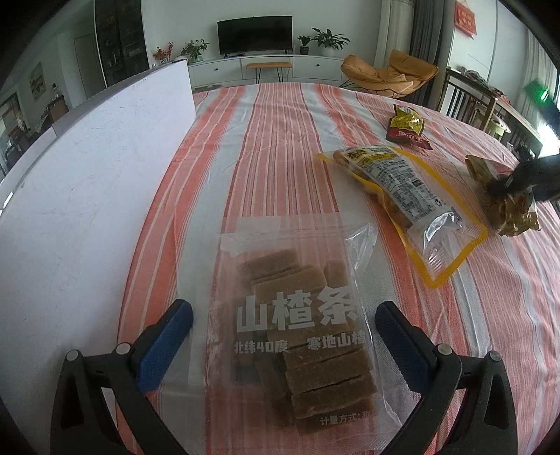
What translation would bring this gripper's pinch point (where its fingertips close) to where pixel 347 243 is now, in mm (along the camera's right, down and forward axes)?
(43, -33, 6)

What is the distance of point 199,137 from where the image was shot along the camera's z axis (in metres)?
0.229

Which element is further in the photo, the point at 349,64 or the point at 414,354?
the point at 349,64

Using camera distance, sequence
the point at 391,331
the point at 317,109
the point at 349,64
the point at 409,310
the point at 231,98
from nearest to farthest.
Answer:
the point at 391,331 < the point at 409,310 < the point at 317,109 < the point at 231,98 < the point at 349,64

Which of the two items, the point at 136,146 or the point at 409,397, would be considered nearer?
the point at 409,397

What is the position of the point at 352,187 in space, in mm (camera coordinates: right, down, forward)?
(59, -45, 172)

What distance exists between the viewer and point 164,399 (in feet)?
0.259

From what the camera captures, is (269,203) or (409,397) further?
(269,203)

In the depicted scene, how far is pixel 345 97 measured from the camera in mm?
331

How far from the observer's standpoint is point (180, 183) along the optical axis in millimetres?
176

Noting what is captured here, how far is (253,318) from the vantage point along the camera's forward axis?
0.098 metres

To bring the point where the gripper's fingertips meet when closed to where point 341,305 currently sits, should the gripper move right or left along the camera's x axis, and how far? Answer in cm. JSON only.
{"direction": "right", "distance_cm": 2.7}

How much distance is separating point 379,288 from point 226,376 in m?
0.099

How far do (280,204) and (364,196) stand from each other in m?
0.070

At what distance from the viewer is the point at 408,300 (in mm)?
113

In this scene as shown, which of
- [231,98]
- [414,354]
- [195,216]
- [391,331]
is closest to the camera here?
[414,354]

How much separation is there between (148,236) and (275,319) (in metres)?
0.115

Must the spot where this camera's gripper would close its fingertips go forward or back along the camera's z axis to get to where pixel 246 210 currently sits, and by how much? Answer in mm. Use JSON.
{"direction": "forward", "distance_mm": 25}

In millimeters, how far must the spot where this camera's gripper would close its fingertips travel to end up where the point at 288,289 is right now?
28

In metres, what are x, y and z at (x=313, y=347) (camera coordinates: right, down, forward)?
(0.013, 0.045, 0.082)

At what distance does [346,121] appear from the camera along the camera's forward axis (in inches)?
10.14

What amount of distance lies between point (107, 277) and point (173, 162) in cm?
14.5

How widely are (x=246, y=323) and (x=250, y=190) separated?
0.348 ft

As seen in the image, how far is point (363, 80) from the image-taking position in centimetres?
128.3

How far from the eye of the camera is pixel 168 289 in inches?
4.65

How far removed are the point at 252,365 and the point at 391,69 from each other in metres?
2.284

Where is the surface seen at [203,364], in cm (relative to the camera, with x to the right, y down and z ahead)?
(-4.1, 6.4, 9.4)
